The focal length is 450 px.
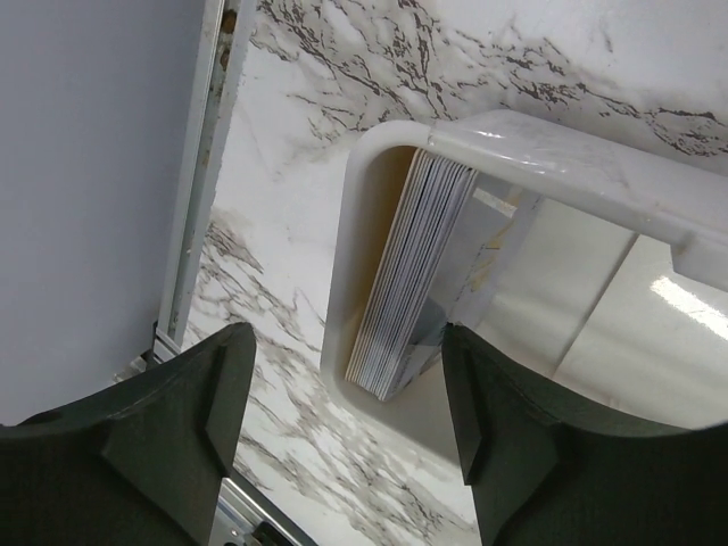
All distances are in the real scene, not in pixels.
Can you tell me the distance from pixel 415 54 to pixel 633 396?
0.457ft

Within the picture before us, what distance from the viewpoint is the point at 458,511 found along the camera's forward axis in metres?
0.25

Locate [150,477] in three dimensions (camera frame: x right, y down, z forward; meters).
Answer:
(-0.039, 0.035, 0.079)

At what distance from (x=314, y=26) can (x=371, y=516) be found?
0.29 meters

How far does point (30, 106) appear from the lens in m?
0.18

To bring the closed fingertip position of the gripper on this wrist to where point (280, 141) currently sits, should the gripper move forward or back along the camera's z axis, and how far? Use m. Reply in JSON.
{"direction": "forward", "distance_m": 0.038}

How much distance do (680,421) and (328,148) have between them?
161mm

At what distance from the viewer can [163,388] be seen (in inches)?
3.48

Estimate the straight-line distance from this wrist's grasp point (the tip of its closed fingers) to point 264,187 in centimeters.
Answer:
9.2

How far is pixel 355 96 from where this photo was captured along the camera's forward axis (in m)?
0.16

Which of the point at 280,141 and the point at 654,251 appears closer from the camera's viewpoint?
the point at 654,251

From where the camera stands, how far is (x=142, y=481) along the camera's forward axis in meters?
0.08

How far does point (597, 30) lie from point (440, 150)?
6.6 centimetres

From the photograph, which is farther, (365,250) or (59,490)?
(365,250)

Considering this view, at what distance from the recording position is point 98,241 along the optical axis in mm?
269

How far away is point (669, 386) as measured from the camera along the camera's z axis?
0.15m

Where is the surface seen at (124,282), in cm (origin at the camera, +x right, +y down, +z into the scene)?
(-17.5, 0.3, 31.9)

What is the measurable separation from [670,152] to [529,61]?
4.7 cm

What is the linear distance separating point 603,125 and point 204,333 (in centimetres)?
26.0

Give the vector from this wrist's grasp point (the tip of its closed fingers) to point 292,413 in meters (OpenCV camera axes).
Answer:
(-0.042, 0.069, 0.141)

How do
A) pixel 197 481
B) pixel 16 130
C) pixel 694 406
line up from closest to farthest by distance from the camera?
1. pixel 197 481
2. pixel 694 406
3. pixel 16 130

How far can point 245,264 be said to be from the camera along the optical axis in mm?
240

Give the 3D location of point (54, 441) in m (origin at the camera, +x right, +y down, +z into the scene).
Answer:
(-0.039, 0.020, 0.055)

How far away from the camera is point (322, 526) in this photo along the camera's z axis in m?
0.35

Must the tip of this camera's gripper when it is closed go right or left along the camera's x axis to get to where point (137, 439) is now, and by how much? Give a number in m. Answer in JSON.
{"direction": "left", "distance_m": 0.032}

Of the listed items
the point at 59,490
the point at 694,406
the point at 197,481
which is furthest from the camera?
the point at 694,406

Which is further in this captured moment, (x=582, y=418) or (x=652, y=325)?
(x=652, y=325)
